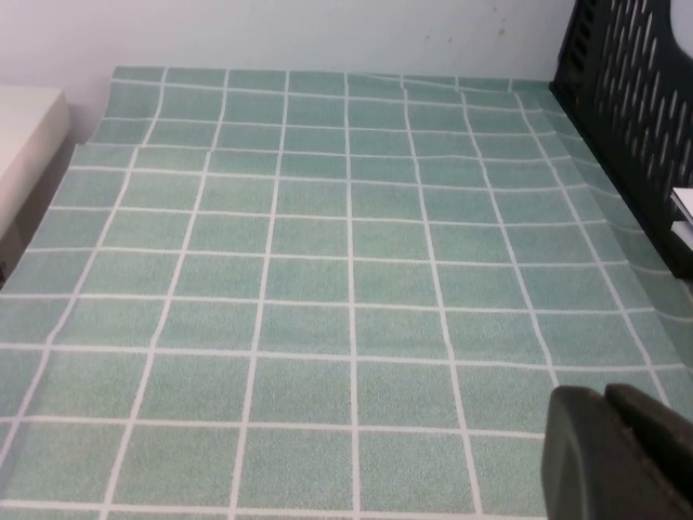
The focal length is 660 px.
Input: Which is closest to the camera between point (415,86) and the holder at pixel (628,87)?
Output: holder at pixel (628,87)
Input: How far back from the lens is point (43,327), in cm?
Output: 33.3
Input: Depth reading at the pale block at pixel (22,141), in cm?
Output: 49.6
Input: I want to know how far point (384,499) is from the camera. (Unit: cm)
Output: 27.2
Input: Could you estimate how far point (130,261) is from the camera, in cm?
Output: 37.7
